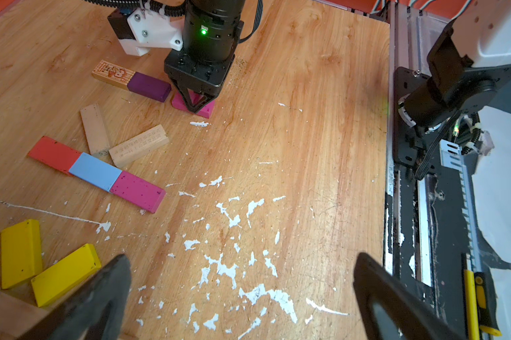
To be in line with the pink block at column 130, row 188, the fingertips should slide 5.6 in left.
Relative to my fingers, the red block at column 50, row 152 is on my left.
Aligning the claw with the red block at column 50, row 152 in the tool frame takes 9.9 in left and 2.4 in down.
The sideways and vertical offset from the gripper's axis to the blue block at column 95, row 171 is 7.4 in left and 3.1 in down.
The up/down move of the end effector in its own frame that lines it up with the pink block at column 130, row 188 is 3.7 in down.
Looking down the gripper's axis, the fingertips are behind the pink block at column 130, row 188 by 6.4 in.
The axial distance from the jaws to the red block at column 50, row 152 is 7.6 in.
